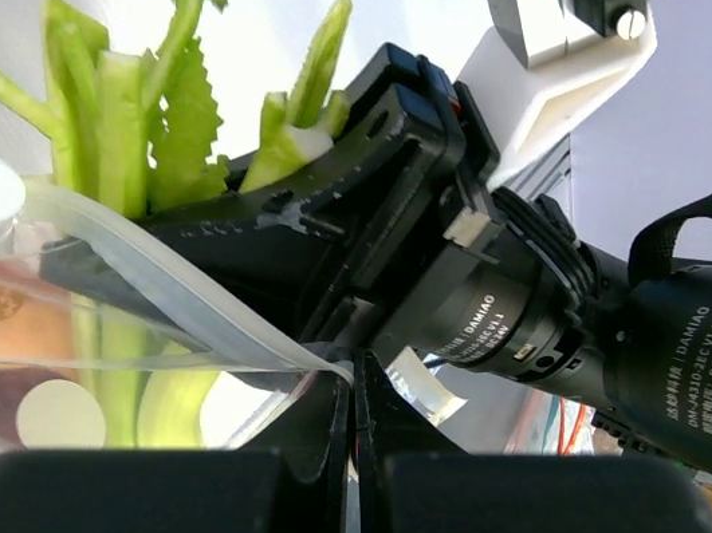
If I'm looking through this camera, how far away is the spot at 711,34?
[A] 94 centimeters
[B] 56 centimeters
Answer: [B]
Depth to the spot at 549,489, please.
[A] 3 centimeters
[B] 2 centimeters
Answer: [A]
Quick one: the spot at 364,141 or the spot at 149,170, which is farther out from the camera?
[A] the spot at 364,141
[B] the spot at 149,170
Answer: [B]
